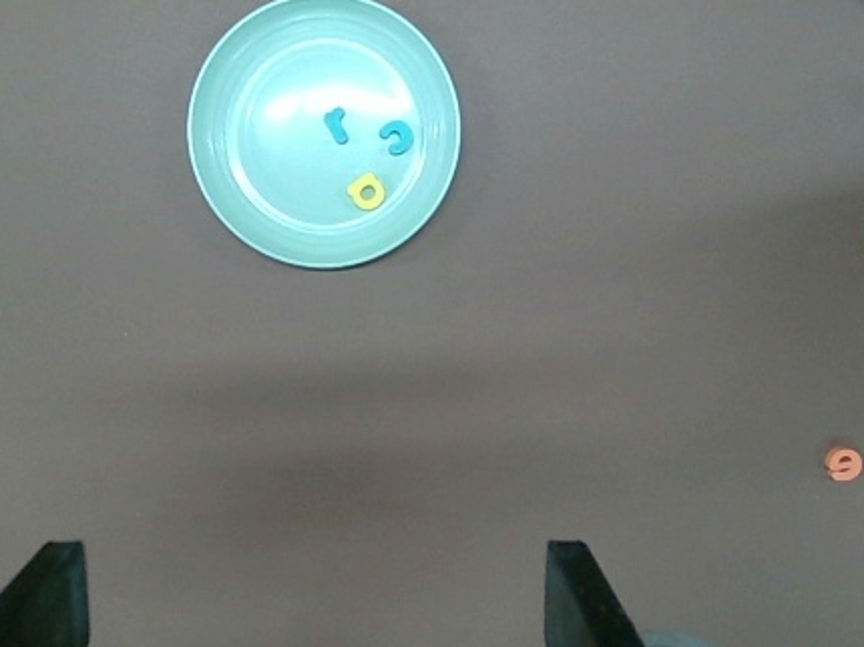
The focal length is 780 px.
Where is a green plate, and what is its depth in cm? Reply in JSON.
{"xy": [324, 115], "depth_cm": 57.9}
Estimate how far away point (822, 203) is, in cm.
59.1
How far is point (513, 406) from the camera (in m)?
0.608
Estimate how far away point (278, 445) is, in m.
0.611
